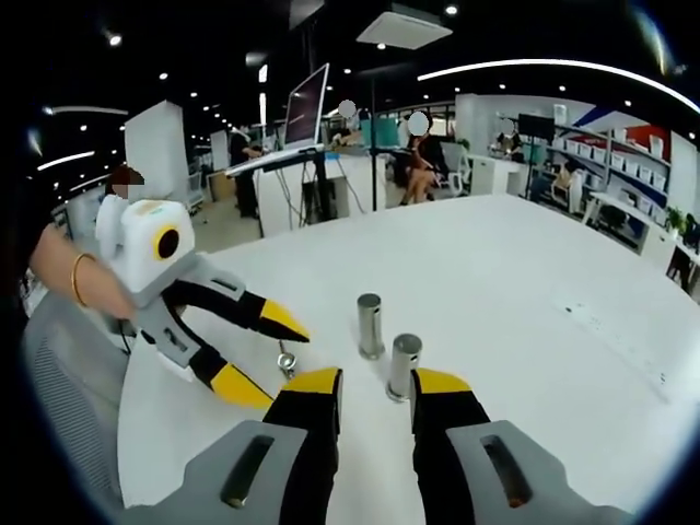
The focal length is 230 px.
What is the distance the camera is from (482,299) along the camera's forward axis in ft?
0.882

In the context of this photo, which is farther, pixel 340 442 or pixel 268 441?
pixel 340 442

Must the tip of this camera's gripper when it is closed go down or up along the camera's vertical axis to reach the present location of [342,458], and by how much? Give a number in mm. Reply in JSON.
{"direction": "down", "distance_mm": 75}

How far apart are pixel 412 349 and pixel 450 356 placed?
89mm

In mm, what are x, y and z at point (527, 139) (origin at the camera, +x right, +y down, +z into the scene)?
(2804, -2188, 2773)

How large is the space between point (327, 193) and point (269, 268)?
0.513 meters

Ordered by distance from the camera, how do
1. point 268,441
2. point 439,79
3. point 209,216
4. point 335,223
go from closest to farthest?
1. point 268,441
2. point 335,223
3. point 209,216
4. point 439,79

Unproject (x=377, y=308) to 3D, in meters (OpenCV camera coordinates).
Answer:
(0.011, 0.032, 0.178)

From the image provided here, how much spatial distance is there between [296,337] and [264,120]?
5015 millimetres

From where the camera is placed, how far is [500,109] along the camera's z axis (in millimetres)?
3692

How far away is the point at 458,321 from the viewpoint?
0.241 m

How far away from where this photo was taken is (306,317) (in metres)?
0.260

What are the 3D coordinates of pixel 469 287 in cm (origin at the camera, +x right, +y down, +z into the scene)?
(14.4, 2.7, 29.3)

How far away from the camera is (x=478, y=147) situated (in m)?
4.431

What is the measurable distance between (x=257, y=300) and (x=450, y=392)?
165mm

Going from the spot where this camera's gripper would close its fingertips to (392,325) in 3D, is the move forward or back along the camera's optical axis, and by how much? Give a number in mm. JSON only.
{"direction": "forward", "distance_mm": 118}

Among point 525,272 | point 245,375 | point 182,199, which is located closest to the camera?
point 245,375

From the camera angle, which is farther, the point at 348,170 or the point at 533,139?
the point at 533,139

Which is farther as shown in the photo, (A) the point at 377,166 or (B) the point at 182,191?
(B) the point at 182,191

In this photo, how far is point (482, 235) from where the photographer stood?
436 mm

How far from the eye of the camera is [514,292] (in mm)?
272

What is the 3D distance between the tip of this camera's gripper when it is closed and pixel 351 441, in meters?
0.070

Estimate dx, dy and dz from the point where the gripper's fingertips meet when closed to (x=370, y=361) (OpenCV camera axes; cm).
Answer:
(0.2, 2.6, 7.9)

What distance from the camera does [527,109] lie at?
3.147m

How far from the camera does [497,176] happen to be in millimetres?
2715

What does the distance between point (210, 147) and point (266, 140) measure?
125.3 cm

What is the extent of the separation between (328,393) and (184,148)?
15.683 feet
